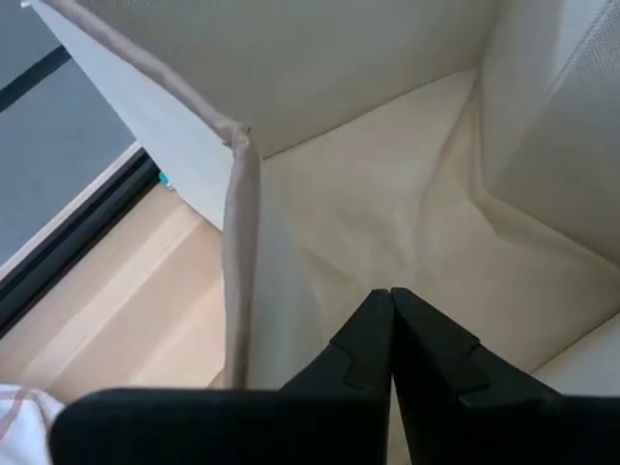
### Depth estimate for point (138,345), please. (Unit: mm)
I'd estimate 304mm.

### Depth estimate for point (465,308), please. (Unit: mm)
I'd estimate 300mm.

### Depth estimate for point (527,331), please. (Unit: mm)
I'd estimate 291mm.

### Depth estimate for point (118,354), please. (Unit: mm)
I'd estimate 302mm.

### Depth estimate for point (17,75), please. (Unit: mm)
I'd estimate 1385mm.

